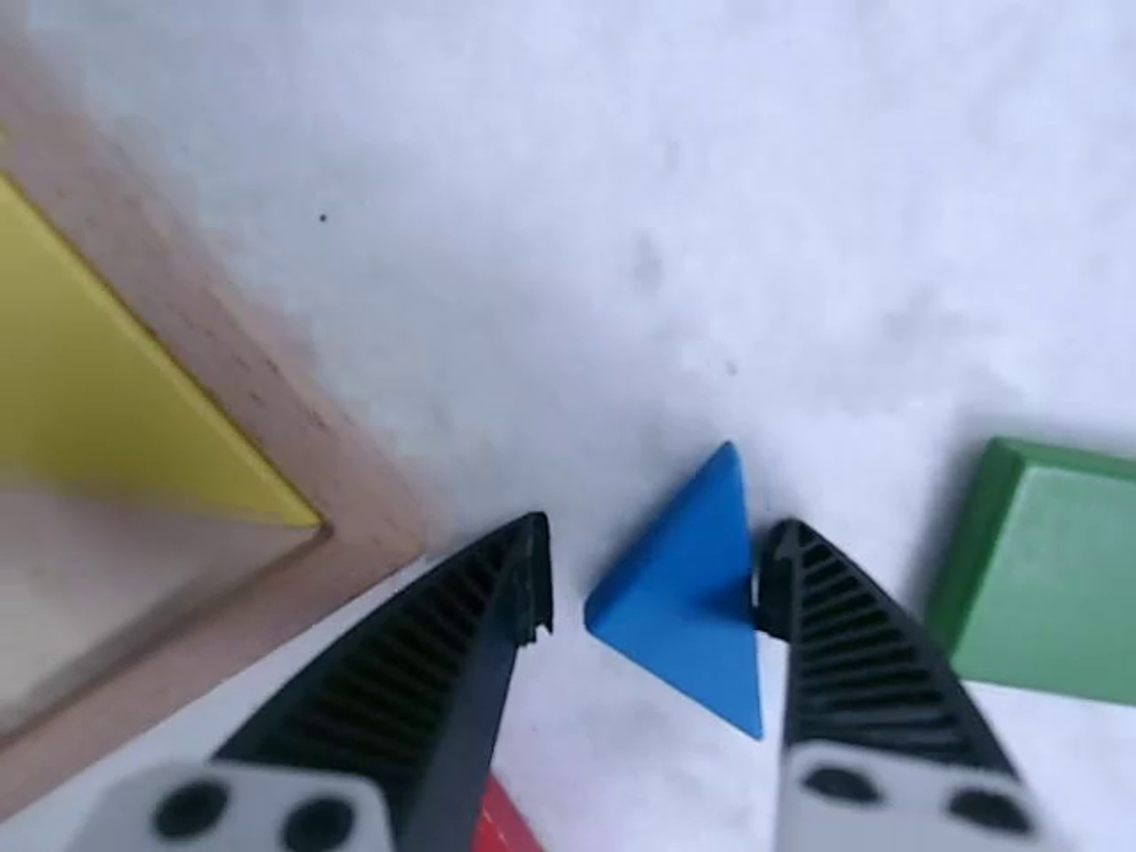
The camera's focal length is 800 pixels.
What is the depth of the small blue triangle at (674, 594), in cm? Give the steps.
True size ≈ 2.3 cm
Endpoints: (587, 600), (751, 590)
Size in the image = sqrt((751 - 587)^2 + (600 - 590)^2) = 164 px
Distance = focal length * true size / size in the image = 800 * 2.3 / 164 = 11.2 cm
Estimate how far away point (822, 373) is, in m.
0.10
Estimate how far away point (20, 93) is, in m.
0.08
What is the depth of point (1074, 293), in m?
0.10
